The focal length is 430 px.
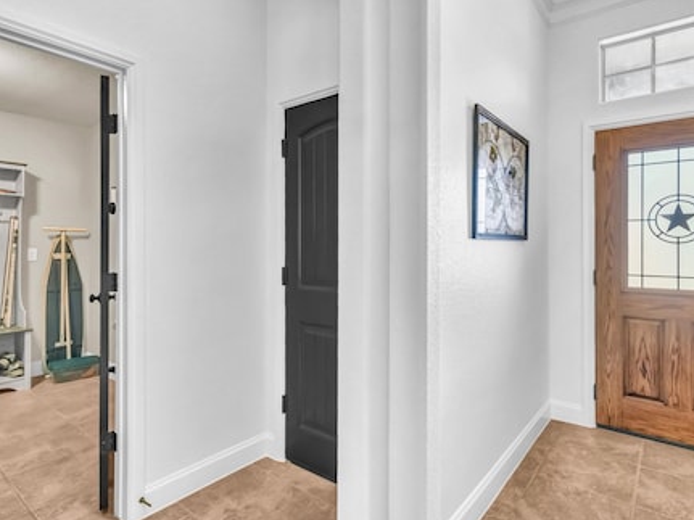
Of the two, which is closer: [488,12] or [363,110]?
[363,110]

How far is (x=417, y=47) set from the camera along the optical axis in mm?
1474

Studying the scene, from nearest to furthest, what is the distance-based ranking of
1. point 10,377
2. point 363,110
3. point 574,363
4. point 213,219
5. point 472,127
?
point 363,110
point 472,127
point 213,219
point 574,363
point 10,377

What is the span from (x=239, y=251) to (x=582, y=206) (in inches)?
91.6

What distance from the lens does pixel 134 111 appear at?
201 cm

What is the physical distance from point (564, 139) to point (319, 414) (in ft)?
8.18

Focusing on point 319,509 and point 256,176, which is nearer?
point 319,509

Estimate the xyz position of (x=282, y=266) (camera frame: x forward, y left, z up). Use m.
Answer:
(2.61, 0.38, -0.04)

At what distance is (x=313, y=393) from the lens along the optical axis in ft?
8.03

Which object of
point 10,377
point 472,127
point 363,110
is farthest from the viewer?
point 10,377

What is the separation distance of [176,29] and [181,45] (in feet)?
0.24

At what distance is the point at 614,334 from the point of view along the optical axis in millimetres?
2891

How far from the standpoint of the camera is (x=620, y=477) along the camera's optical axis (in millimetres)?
2300

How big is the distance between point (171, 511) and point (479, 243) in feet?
6.32

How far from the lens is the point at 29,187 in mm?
4594

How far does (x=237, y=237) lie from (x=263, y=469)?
52.5 inches

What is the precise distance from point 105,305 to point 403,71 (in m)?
1.68

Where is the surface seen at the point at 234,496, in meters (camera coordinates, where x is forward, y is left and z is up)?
(2.21, 0.57, -1.20)

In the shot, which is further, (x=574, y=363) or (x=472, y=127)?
(x=574, y=363)

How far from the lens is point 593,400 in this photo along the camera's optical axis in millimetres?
2954

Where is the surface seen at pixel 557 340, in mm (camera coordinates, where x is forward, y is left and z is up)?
(3099, -1535, -583)

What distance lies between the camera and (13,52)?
10.3 feet

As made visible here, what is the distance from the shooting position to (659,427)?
2725 mm
